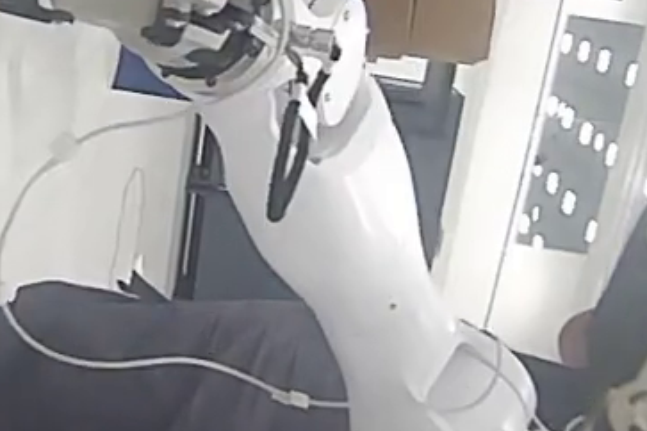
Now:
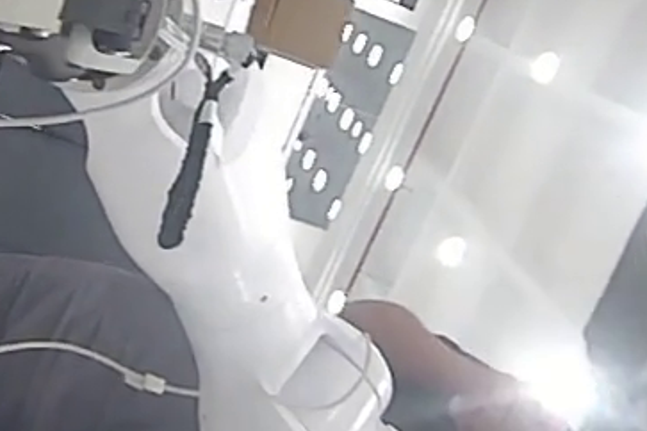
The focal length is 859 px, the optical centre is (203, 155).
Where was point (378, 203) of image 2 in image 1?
[638, 215]
